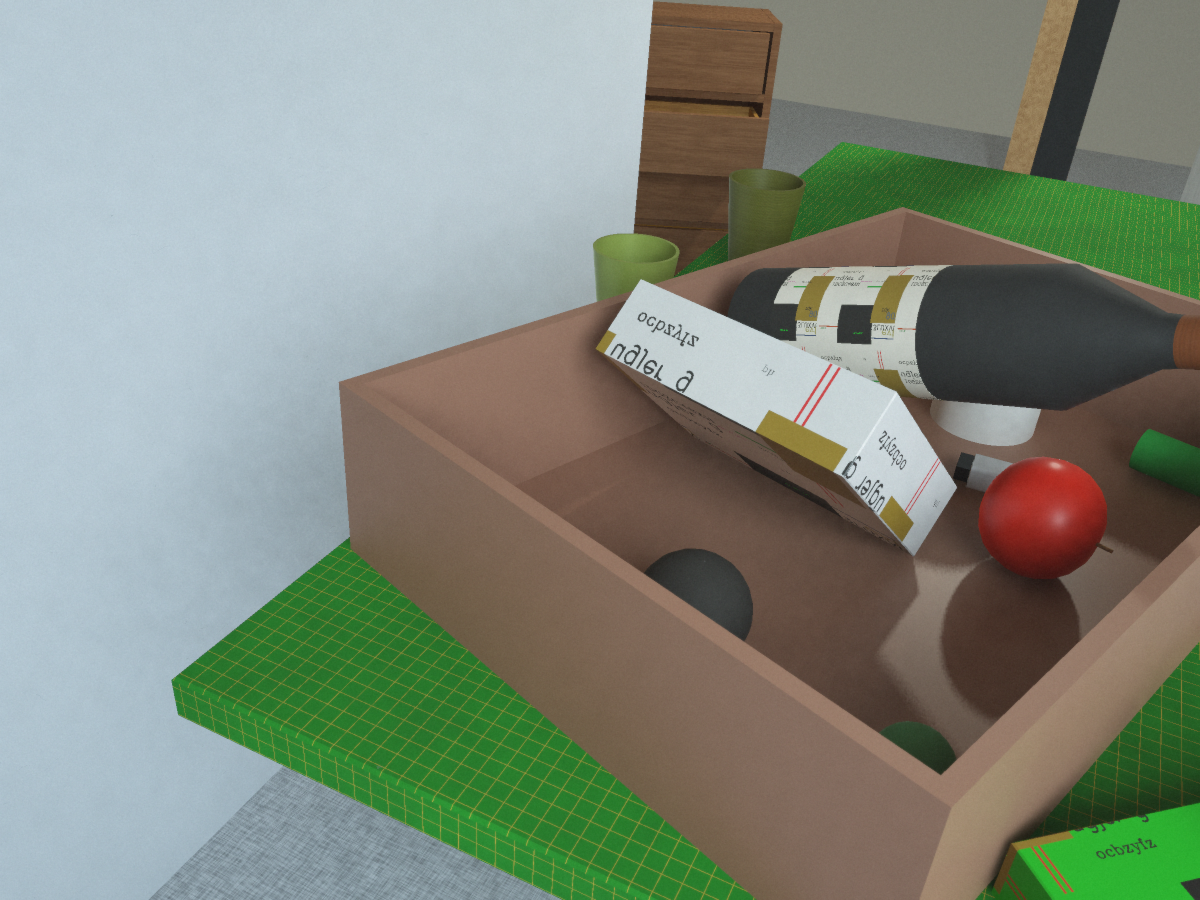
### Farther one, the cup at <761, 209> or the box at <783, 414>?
The cup

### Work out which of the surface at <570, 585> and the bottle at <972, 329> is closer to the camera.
The surface at <570, 585>

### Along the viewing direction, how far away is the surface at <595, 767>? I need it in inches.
20.6 inches

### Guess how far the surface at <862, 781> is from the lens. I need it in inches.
15.4 inches

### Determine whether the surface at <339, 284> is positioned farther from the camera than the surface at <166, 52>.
Yes

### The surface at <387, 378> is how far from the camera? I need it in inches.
24.1 inches

